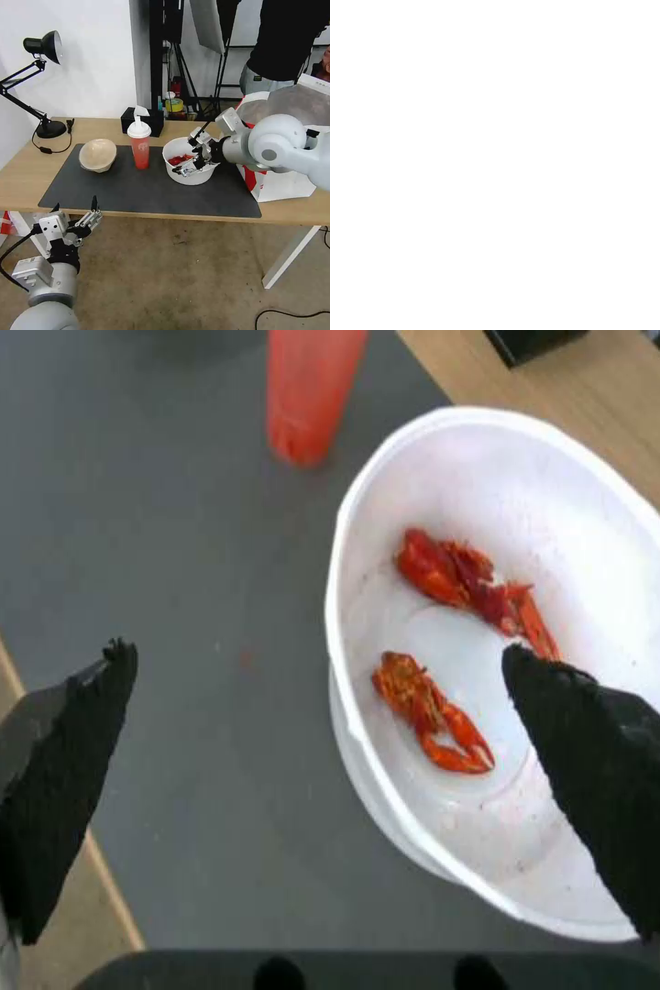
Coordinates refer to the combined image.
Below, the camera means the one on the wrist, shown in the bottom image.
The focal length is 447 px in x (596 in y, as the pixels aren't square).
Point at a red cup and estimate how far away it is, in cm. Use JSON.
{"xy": [312, 385], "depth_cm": 30.4}
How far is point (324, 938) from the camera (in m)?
0.26
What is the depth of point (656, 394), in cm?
47.4
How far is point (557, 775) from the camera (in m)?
0.10
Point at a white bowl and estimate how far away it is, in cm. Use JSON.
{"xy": [542, 495], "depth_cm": 31.0}
